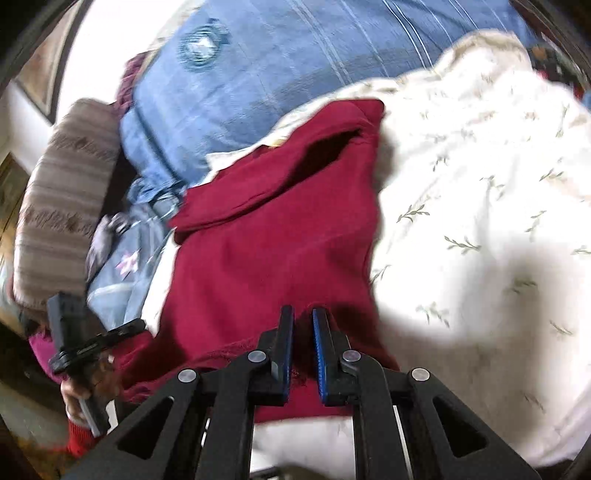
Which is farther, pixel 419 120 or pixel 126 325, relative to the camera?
pixel 126 325

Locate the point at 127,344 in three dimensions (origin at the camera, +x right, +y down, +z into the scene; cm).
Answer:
(-22.6, 12.1, 21.9)

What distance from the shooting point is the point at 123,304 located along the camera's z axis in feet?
1.464

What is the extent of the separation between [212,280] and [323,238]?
0.486 ft

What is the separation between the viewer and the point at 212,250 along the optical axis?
0.275 metres

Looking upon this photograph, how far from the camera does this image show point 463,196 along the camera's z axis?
0.399 feet

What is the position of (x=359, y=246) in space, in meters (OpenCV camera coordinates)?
(0.042, -0.004, 0.156)

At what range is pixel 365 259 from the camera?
0.507 ft

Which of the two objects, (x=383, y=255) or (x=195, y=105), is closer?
(x=383, y=255)

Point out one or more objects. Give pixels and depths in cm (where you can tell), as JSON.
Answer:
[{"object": "red garment", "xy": [273, 251], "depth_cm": 20.3}, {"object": "striped beige cushion", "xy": [67, 207]}]

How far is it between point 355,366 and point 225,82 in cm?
54.0

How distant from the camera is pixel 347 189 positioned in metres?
0.176

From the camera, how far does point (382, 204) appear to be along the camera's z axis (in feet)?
0.527

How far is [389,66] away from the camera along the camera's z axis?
258 millimetres

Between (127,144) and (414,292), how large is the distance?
893mm

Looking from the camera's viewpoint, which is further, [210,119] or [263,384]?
[210,119]

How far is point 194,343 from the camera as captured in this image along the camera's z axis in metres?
0.217

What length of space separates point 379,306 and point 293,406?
0.087 m
